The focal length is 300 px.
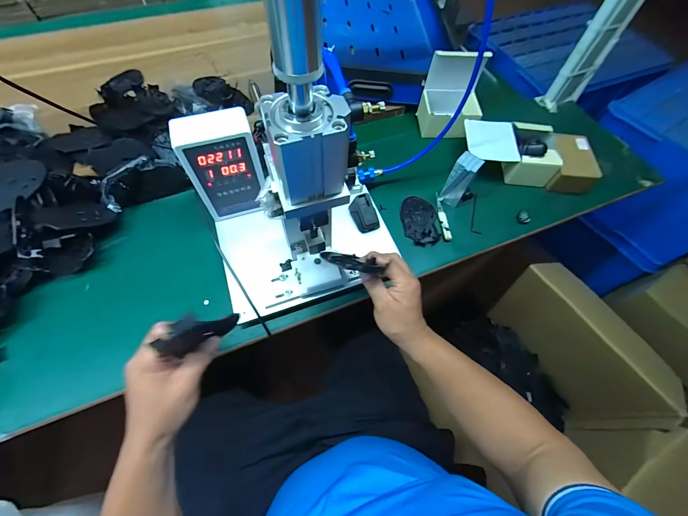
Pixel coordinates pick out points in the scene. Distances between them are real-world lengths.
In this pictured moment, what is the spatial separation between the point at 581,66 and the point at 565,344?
0.721 meters

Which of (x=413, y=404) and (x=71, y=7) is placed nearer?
(x=413, y=404)

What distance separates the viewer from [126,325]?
1.679 feet

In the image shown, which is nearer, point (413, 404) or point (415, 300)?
point (415, 300)

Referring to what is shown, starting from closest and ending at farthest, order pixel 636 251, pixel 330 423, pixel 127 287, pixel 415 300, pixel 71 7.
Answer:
pixel 415 300, pixel 127 287, pixel 330 423, pixel 636 251, pixel 71 7

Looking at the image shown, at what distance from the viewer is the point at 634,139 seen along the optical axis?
3.009 ft

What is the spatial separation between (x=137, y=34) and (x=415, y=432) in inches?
50.53

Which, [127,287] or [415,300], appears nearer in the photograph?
[415,300]

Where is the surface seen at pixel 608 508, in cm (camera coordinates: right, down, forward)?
(22.3, 21.1, 25.5)

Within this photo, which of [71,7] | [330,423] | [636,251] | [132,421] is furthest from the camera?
[71,7]

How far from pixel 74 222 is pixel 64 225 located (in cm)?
1.8

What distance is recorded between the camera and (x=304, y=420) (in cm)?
54.7

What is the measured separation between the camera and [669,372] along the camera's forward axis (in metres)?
0.744

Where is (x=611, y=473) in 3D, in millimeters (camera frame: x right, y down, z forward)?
(719, 579, 810)

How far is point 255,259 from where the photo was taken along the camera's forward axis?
0.546m

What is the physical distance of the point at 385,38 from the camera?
0.892 meters

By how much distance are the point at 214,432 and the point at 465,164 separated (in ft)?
2.304

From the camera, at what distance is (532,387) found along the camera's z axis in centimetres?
88.9

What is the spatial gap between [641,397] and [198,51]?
138.0 cm

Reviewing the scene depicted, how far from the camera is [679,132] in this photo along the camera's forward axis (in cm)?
84.0

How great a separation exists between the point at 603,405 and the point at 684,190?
2.127ft

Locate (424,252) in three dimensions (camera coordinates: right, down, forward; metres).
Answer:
(0.156, -0.011, 0.588)

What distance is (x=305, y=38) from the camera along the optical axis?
7.70 inches
